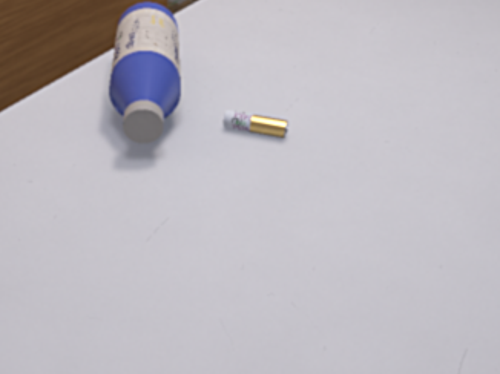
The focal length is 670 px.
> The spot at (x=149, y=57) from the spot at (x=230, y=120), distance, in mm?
82
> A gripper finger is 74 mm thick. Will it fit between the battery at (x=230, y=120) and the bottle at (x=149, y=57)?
no
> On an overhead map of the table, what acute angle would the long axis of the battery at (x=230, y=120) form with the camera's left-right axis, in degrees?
15
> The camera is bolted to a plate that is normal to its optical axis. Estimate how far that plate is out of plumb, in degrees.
37
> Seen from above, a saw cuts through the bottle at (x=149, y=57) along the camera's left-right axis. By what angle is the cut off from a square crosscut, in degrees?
8
